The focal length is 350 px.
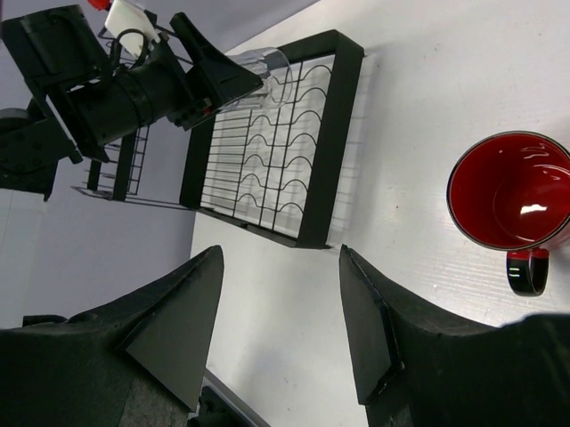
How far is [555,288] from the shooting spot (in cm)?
29.1

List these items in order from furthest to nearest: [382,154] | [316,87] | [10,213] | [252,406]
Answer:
[252,406], [316,87], [382,154], [10,213]

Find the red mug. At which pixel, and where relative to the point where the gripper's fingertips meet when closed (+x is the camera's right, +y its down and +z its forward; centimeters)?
(512, 191), offset (20.7, -3.6, 16.8)

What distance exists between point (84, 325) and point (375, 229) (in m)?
0.399

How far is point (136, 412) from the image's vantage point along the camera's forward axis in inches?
2.89

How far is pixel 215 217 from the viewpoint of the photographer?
636 millimetres

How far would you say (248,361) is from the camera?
611 mm

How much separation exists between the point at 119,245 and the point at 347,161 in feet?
1.844

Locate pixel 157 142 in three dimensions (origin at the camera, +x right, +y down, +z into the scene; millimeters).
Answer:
(-313, -159, 806)

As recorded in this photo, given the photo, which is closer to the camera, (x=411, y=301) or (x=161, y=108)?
(x=411, y=301)

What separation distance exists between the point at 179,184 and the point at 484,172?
2.306 feet

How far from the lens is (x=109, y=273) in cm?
76.4

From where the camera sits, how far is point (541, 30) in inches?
12.70

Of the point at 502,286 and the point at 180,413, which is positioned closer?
the point at 180,413

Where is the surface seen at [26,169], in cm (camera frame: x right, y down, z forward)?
(-22.9, -3.6, 29.7)

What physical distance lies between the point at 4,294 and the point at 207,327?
330mm

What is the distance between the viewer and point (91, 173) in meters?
0.618

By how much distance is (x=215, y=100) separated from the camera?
1.253 feet
